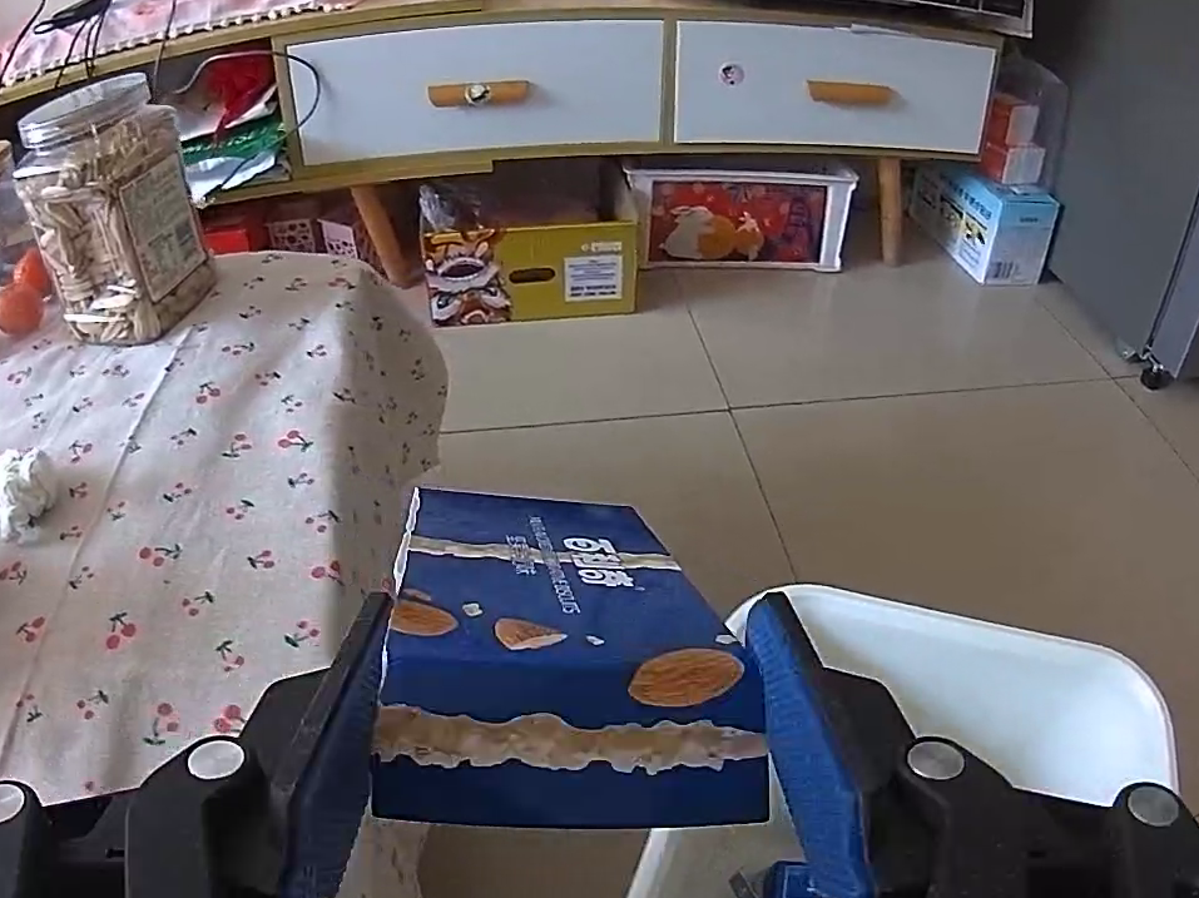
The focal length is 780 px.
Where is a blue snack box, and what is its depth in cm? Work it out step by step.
Position in the image: (564, 680)
Opposite edges: (386, 652), (759, 679)
Apparent span = sqrt((759 - 386)^2 + (679 - 652)^2) = 374 px
True span: about 5.2 cm
Distance from the camera = focal length * true span / apparent span = 780 * 5.2 / 374 = 10.8 cm
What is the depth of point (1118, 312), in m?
0.943
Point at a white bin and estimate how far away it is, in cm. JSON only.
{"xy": [1058, 714], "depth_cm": 31.0}
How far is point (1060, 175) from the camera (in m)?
1.017
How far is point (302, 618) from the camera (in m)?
0.270
